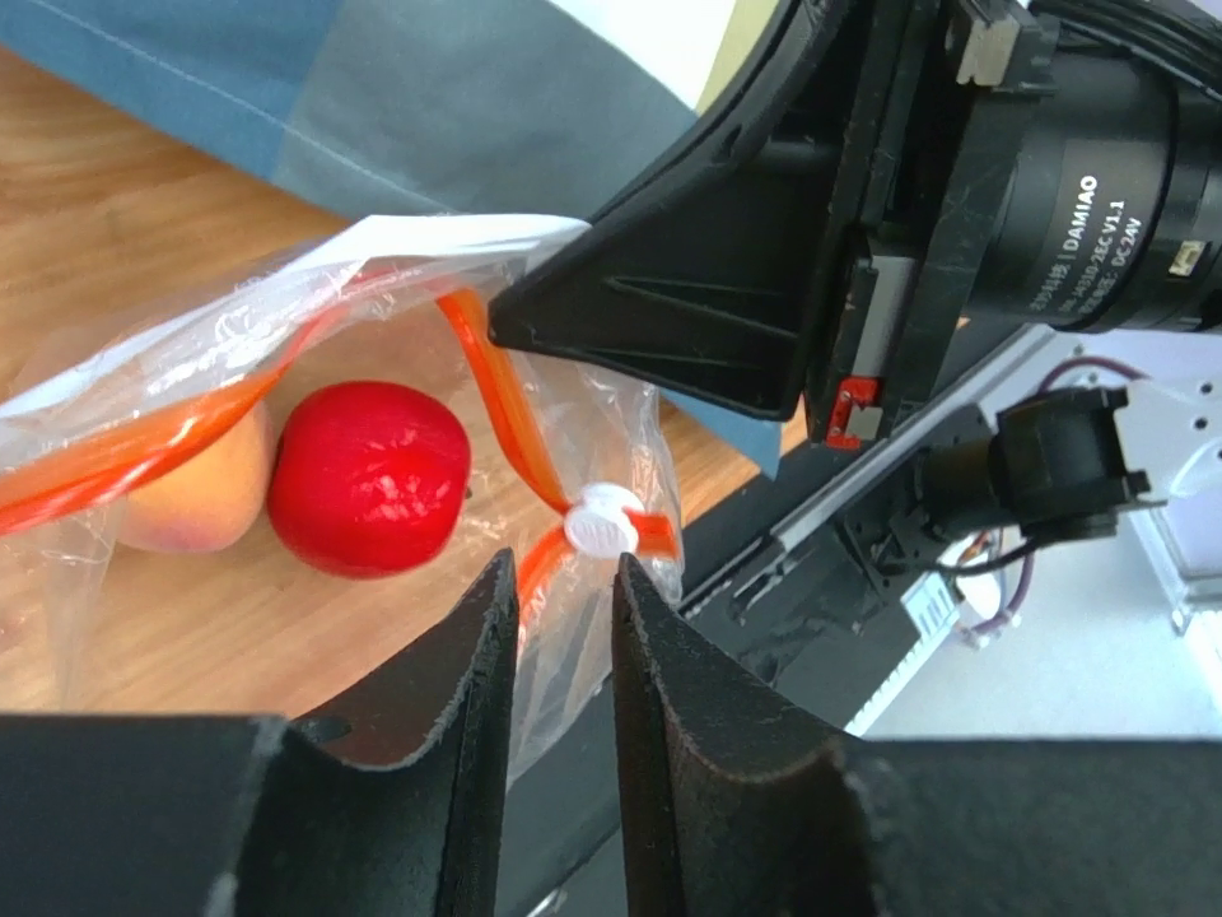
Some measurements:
From where the picture was taken, the red apple at pixel <369, 485> is about 29.5 cm away.
A gripper closing on the red apple at pixel <369, 485> needs an opening of about 7.0 cm.
